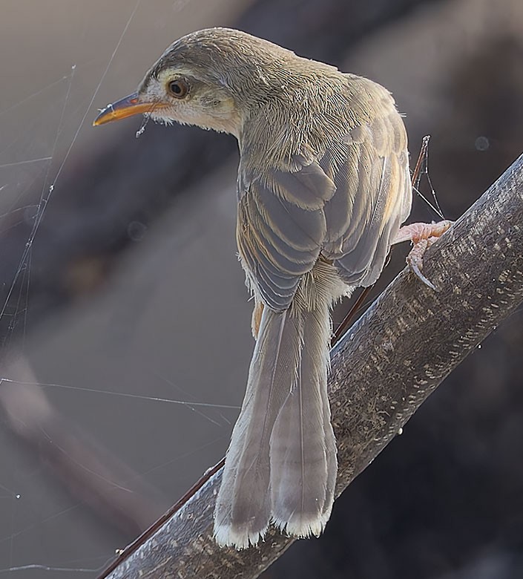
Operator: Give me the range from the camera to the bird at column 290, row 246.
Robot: 23.8 centimeters
